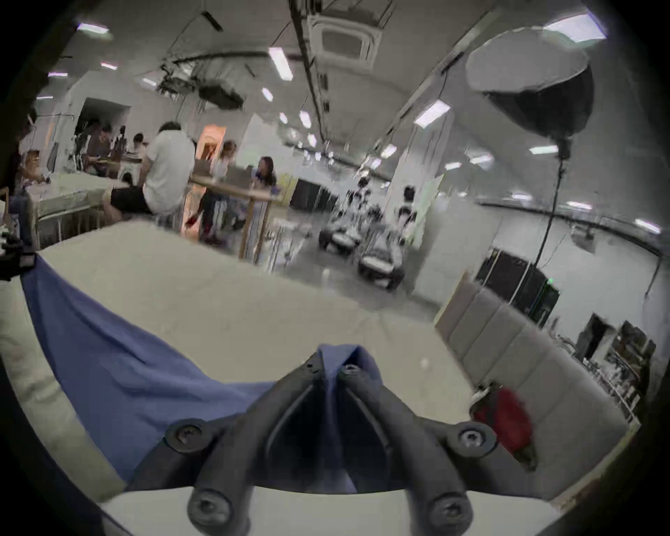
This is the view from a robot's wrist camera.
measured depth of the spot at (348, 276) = 287 centimeters.
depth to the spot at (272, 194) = 207 centimeters.
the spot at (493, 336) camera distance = 62 centimeters.
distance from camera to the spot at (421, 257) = 307 centimeters.
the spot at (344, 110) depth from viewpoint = 603 centimeters.
